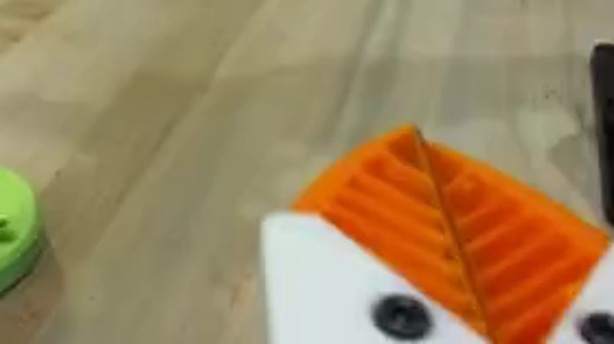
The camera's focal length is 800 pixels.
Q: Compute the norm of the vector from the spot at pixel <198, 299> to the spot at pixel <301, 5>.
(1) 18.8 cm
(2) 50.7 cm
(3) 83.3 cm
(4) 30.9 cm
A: 4
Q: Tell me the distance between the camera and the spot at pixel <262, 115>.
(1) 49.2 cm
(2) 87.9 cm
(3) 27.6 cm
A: 1
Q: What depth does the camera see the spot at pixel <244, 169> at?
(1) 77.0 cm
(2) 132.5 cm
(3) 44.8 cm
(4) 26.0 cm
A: 3
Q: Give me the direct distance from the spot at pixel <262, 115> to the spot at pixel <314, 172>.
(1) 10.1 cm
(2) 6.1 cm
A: 2
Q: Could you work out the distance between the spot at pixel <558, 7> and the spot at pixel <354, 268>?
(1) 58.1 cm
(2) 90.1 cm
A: 1
